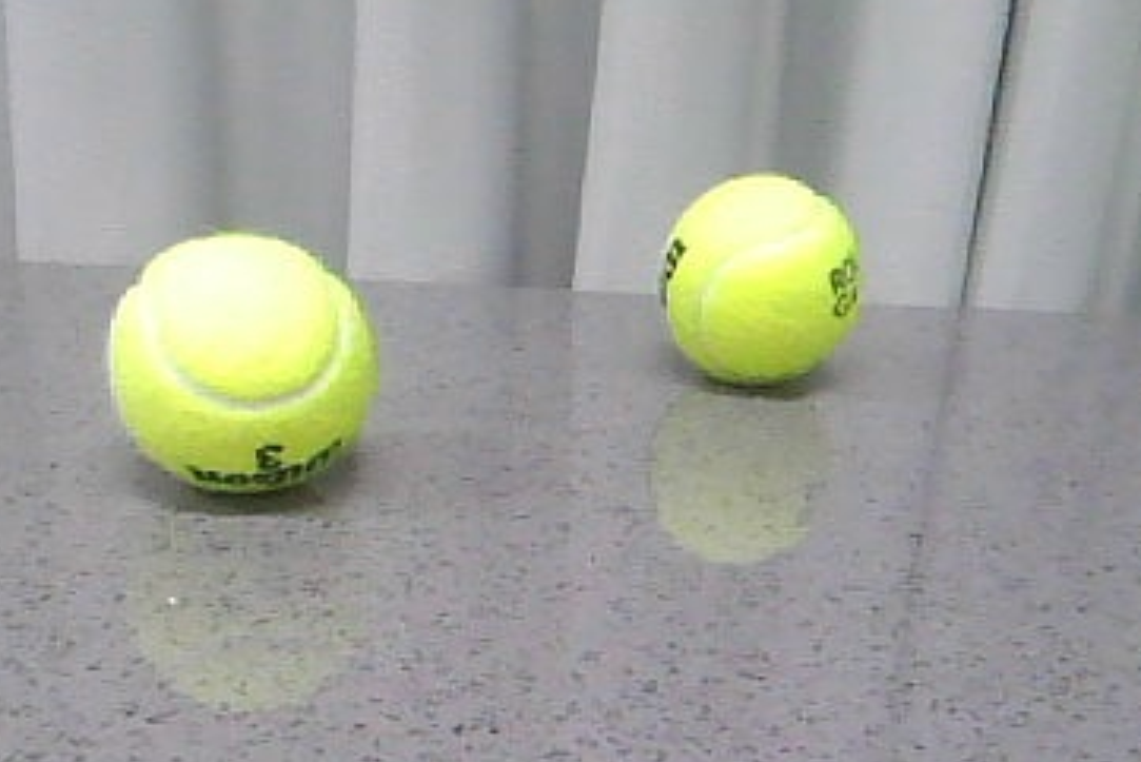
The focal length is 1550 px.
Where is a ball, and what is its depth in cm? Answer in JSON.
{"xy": [238, 362], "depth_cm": 37.5}
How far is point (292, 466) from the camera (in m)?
0.396
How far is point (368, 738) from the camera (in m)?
0.301
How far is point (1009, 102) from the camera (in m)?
0.615
